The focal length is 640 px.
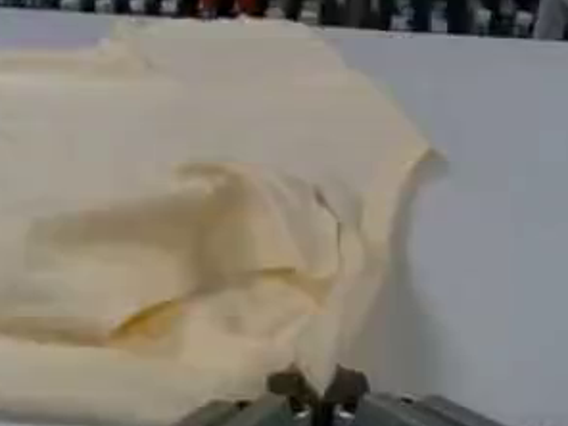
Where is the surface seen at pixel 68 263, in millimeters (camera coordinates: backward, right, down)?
(-281, -95, 23)

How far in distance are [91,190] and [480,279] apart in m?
0.20

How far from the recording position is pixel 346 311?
264 millimetres

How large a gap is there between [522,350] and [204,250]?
144 millimetres

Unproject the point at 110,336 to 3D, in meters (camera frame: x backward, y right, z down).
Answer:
(-0.253, -0.069, 0.049)

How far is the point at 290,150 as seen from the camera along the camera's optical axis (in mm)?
382

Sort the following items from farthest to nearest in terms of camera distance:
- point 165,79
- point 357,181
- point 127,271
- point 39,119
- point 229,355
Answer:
point 165,79
point 39,119
point 357,181
point 127,271
point 229,355

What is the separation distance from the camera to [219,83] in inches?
18.13

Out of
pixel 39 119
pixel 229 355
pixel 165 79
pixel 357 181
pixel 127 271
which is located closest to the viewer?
pixel 229 355

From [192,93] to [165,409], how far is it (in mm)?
273

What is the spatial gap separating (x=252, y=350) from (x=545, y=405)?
0.363ft

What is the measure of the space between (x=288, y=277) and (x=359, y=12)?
3.299ft

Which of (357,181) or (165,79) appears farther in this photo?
(165,79)

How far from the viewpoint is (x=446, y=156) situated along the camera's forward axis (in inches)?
14.86

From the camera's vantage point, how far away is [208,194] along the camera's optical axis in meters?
0.30

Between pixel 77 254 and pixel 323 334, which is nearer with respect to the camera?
pixel 323 334

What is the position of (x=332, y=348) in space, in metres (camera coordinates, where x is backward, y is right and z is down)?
(-0.243, 0.019, 0.052)

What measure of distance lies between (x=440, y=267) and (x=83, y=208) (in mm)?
168

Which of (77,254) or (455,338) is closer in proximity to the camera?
(455,338)

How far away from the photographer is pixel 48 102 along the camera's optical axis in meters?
0.43

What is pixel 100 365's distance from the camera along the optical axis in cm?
23.7

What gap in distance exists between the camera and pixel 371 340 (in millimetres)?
250

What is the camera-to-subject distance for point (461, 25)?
1295mm
